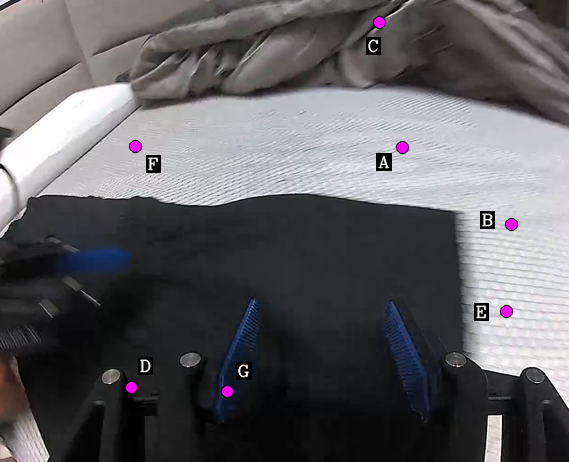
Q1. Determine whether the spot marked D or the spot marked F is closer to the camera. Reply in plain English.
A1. Going with the spot marked D.

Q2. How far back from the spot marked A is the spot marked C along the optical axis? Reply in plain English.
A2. The spot marked C sits 111mm further back.

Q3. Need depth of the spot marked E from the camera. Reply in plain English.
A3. Its depth is about 160mm.

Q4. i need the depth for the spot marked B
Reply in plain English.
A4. Roughly 215mm from the viewpoint.

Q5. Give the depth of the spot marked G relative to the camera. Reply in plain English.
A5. Its depth is about 74mm.

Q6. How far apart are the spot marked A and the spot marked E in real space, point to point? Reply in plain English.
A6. They're about 255mm apart.

